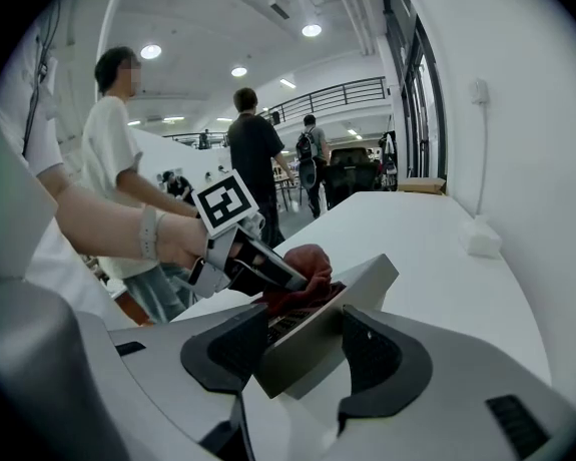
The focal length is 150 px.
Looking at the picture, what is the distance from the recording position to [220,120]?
535.3 centimetres

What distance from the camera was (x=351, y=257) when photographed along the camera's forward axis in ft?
1.108

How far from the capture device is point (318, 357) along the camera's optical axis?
93 millimetres

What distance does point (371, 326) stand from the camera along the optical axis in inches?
2.53

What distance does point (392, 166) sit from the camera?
11.090ft

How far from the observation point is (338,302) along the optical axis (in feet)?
0.351

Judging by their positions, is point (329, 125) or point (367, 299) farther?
point (329, 125)

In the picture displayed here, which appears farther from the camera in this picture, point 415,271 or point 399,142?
point 399,142

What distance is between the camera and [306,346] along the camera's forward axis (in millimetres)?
93

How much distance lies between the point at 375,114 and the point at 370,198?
16.124 feet

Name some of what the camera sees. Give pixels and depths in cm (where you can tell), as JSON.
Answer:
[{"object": "cloth", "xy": [303, 272], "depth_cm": 21.5}, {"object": "small white block", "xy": [478, 240]}]

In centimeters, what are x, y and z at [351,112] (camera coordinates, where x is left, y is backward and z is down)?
(-197.6, -394.3, -388.9)

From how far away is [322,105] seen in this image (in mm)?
4258

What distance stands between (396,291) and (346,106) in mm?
5800

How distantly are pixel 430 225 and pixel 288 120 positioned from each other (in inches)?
253.72

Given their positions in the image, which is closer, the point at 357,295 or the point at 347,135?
the point at 357,295

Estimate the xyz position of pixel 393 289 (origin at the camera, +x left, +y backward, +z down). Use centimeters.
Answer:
(-18.5, -22.1, 10.6)

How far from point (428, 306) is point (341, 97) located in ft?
20.181
